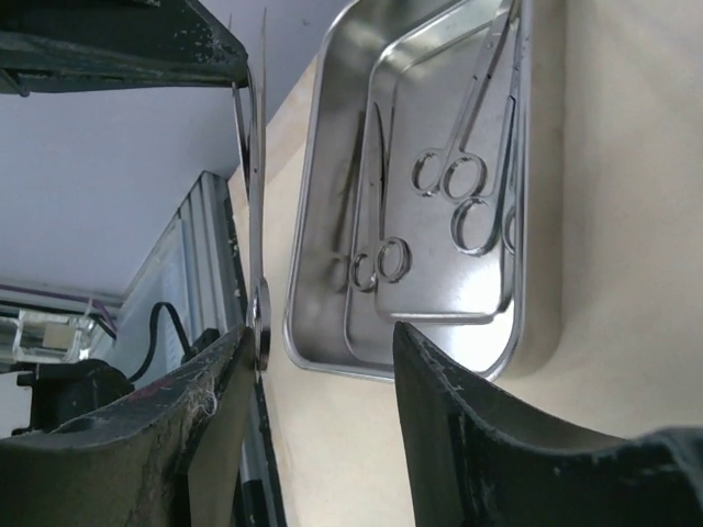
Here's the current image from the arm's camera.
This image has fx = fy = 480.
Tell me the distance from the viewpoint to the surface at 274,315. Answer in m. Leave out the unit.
0.387

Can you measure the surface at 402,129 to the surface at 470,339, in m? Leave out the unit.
0.148

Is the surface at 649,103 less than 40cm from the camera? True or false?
true

